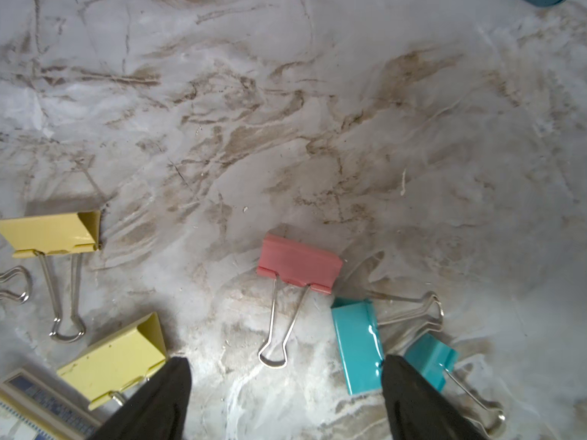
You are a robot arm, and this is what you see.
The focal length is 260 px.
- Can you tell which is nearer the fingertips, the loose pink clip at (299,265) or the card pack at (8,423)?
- the loose pink clip
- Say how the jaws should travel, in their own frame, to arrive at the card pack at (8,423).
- left 0.163 m, down 0.075 m, forward 0.020 m
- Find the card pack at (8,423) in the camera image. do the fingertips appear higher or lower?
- higher
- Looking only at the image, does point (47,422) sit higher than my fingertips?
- no
